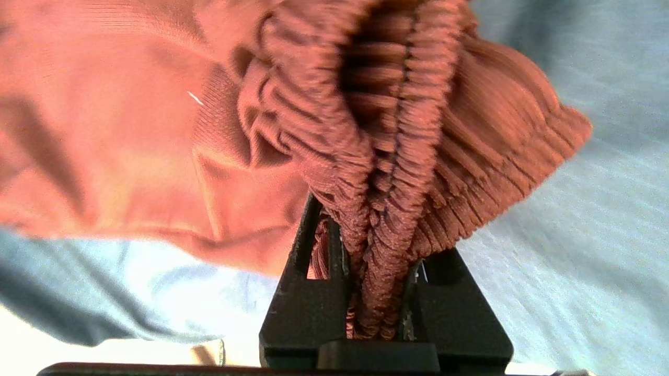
depth reading for the spot at (x=529, y=292)	0.150 meters
line length the spot at (x=126, y=285) to the spot at (x=82, y=301)	0.081 meters
nearest to cam (the spot at (x=126, y=285)|the spot at (x=111, y=328))	the spot at (x=126, y=285)
